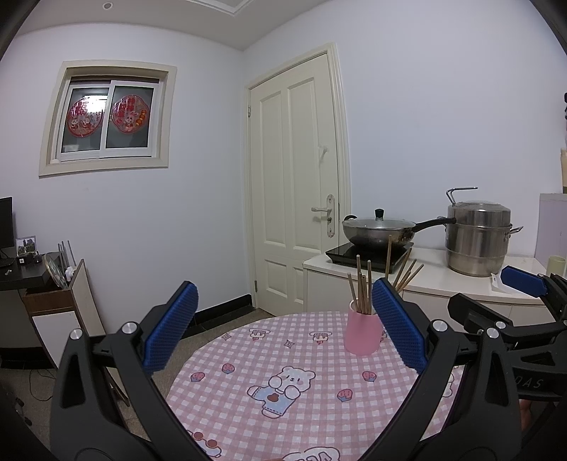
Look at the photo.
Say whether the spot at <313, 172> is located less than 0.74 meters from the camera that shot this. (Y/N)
N
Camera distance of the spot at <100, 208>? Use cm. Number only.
106.8
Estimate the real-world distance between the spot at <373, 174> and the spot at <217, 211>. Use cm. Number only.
121.8
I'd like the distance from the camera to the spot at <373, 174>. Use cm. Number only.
108.7
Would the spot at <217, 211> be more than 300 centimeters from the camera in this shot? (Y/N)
N
